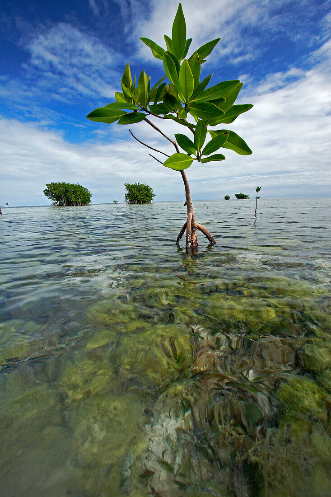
**The green foliage @ [181, 99] width (centimeters)?**
36

**The green leaf @ [179, 34] — how long is it (centimeters)?**
13

**How far do you reckon the green leaf @ [179, 34] is from the green foliage @ [181, 99] (centimeters)?**
14

**camera to the green foliage @ [181, 99] distance pls
Report lengths in centimeters.**
59

